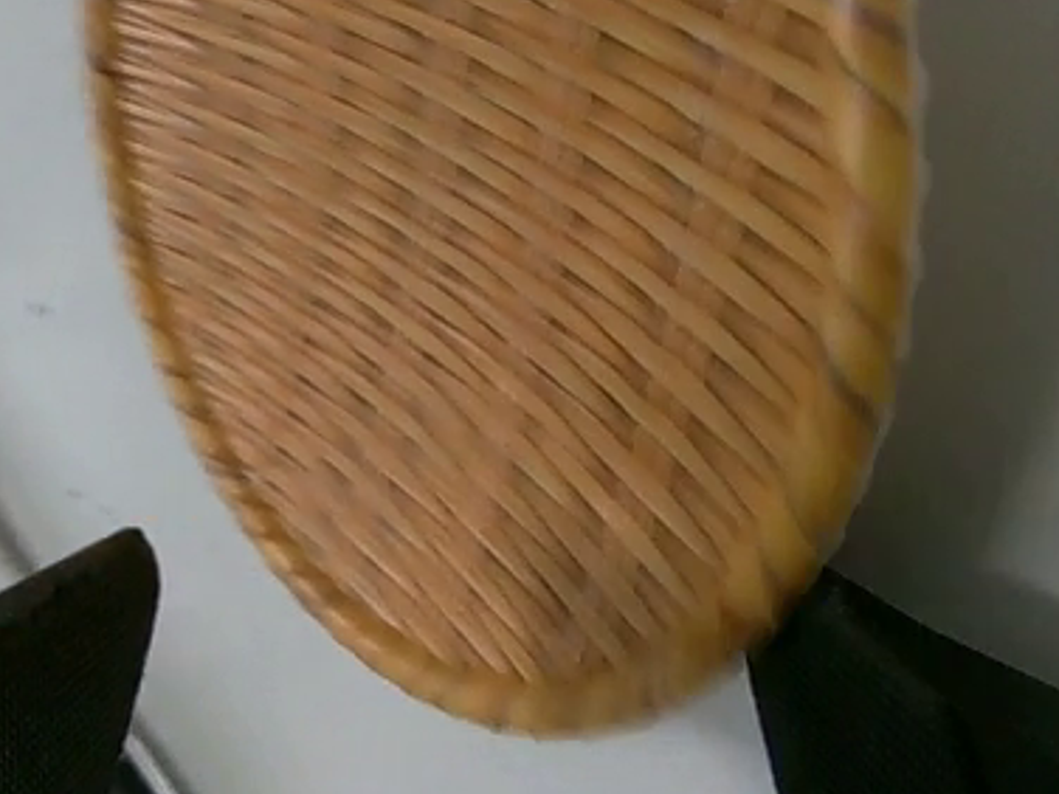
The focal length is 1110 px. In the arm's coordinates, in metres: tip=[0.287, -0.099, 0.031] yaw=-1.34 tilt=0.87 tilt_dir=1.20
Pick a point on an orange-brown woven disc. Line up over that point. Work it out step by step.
Orange-brown woven disc: at (502, 71)
Where the gripper would land: (524, 520)
Error right in the picture ~ -0.009 m
Error up in the picture ~ 0.061 m
Picture right, in the arm's axes = (cos(yaw), sin(yaw)) = (cos(-1.34), sin(-1.34)) = (0.229, -0.973)
Picture up, in the arm's axes = (-sin(yaw), cos(yaw)) = (0.973, 0.229)
Move = error right * picture right + error up * picture up = -0.009 * (0.229, -0.973) + 0.061 * (0.973, 0.229) = (0.057, 0.023) m
New position = tip + move = (0.287, -0.099) + (0.057, 0.023) = (0.344, -0.076) m
Length of the move = sqrt(0.057**2 + 0.023**2) = 0.061 m
Lined up to begin with (within 0.02 m)? 0.061 >= 0.02, so no
